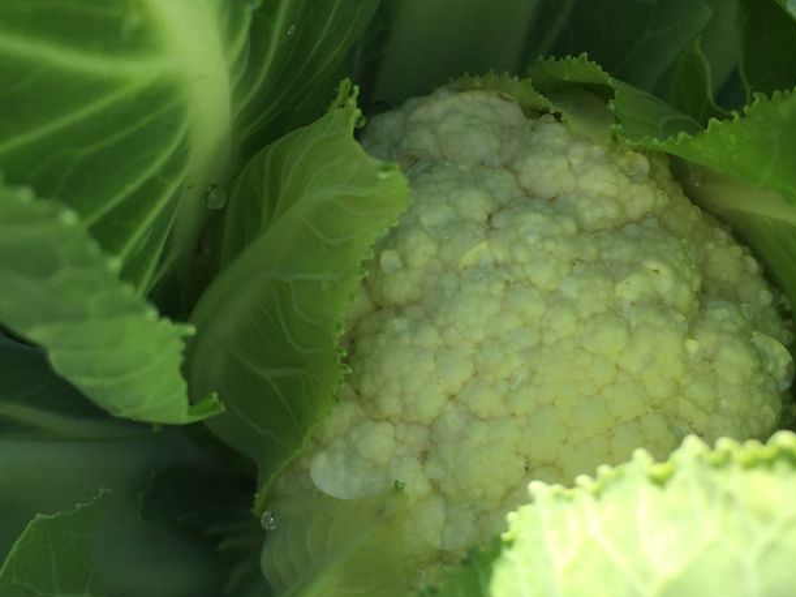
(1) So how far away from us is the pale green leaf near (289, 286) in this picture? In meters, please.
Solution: 0.435m.
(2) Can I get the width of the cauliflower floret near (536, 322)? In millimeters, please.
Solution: 98mm.
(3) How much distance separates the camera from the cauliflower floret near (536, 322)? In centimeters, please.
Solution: 45.8cm.
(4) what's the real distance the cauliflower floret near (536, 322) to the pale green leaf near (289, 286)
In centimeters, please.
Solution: 5.4cm.
